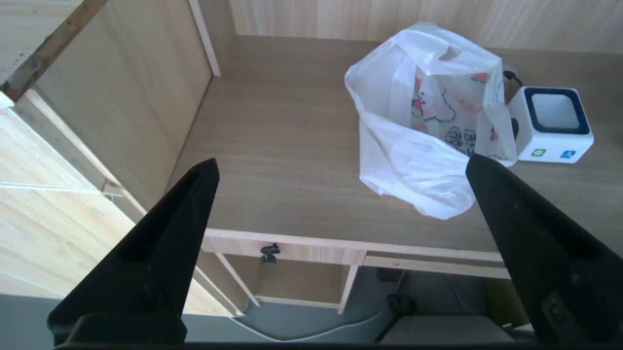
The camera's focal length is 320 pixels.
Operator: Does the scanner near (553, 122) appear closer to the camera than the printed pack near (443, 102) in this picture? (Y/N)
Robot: Y.
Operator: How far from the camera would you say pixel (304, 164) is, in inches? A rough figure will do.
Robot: Approximately 20in.
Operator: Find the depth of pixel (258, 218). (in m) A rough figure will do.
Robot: Approximately 0.46m.
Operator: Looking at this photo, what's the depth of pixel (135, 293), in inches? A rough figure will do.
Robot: Approximately 3in.
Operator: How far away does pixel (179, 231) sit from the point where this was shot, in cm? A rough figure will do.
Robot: Approximately 10cm.
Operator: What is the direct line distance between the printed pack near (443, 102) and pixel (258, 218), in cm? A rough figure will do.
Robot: Approximately 39cm.
